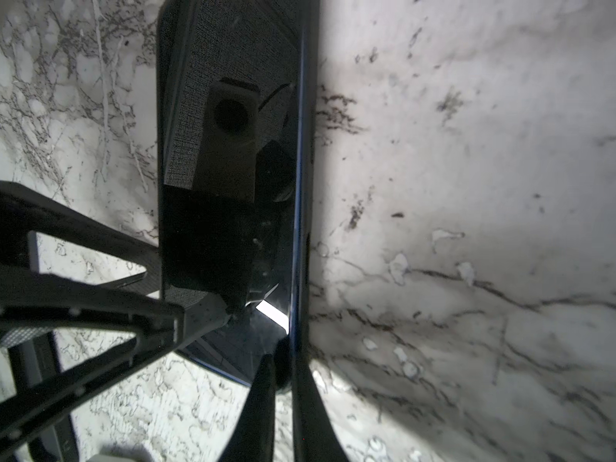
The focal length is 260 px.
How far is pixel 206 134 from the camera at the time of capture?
113mm

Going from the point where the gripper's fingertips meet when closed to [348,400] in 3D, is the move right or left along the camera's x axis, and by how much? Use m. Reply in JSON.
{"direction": "right", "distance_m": 0.024}

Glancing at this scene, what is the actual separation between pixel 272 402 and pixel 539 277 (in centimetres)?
8.1

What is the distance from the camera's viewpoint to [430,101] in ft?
0.264

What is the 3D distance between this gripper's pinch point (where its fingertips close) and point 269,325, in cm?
1.9

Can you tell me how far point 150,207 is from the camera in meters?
0.135

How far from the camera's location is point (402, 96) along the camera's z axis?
0.273 feet

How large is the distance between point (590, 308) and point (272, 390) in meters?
0.087

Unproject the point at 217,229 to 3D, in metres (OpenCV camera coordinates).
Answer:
(-0.042, -0.001, 0.115)

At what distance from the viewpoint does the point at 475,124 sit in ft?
0.254

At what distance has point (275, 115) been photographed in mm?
99

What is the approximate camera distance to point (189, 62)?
0.366 feet

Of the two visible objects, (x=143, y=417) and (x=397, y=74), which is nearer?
(x=397, y=74)

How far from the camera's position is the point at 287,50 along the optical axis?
0.308 ft

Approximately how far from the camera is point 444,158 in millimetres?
81

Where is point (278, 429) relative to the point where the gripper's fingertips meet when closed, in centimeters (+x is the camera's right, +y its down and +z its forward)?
(-0.4, 3.6, 2.2)

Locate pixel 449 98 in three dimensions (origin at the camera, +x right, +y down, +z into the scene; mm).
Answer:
(41, -37, 79)

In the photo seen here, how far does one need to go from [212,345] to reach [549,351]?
122mm

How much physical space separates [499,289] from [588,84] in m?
0.052

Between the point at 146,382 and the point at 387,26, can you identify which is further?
the point at 146,382

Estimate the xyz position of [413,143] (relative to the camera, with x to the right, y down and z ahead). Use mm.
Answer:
(33, -26, 84)

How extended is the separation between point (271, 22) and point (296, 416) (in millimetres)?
123

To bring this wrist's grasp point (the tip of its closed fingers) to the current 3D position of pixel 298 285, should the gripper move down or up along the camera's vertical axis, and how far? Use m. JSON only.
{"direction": "up", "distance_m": 0.027}

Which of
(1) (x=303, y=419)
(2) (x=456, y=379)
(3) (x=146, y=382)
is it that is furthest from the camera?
(3) (x=146, y=382)

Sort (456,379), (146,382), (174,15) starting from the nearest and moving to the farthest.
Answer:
(456,379) → (174,15) → (146,382)

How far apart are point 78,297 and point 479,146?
122mm

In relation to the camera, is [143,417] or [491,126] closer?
[491,126]
